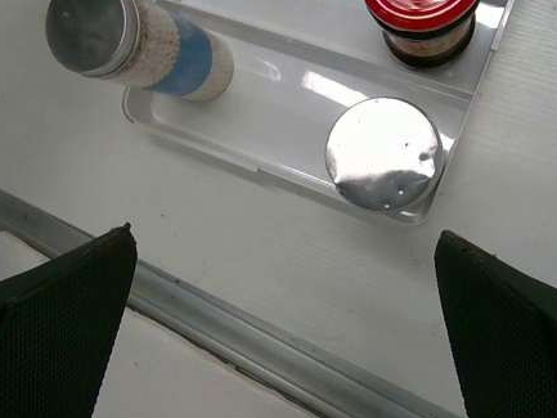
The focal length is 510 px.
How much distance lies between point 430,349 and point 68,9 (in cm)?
34.8

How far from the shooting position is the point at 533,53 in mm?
354

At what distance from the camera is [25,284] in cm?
10.2

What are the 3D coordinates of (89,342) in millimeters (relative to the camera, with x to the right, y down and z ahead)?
(-45, 31, 123)

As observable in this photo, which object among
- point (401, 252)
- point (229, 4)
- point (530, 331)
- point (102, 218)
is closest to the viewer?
point (530, 331)

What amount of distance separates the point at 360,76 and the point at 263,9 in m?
0.10

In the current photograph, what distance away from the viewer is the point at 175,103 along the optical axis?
0.45m

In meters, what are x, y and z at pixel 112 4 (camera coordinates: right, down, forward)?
(-0.096, -0.118, 0.289)

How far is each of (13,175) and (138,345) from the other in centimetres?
21.7

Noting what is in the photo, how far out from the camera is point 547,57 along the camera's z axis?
0.35 meters

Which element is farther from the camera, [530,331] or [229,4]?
[229,4]

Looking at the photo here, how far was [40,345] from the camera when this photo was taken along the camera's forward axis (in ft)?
0.33

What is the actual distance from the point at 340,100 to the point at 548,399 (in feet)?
1.12

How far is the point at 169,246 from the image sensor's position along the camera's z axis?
468 mm

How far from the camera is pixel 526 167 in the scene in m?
0.36

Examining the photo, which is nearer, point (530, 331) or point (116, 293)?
point (530, 331)

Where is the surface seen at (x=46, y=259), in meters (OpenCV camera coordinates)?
(-0.227, 0.049, 0.509)

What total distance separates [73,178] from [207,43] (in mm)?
208

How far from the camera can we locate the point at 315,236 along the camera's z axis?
420 millimetres

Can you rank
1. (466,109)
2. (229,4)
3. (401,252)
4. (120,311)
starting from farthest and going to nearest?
1. (229,4)
2. (401,252)
3. (466,109)
4. (120,311)

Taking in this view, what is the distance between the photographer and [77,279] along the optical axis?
116mm

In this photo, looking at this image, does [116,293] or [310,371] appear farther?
[310,371]

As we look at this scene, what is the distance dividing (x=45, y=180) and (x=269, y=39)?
267 mm
